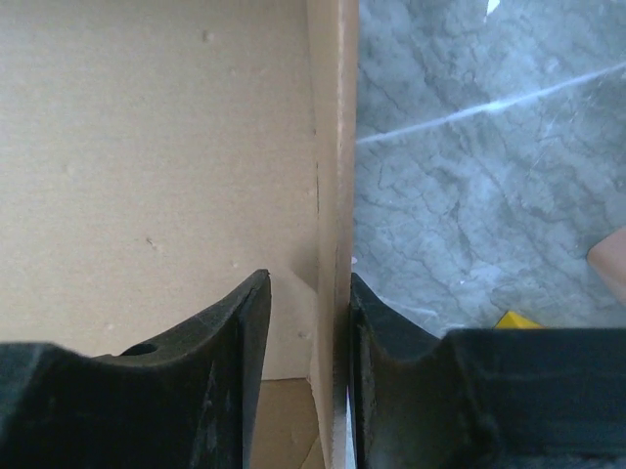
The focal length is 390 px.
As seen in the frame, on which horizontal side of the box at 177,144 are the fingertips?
Right
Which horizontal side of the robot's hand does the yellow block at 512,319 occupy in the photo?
Right
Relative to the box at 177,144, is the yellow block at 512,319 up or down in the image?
Down
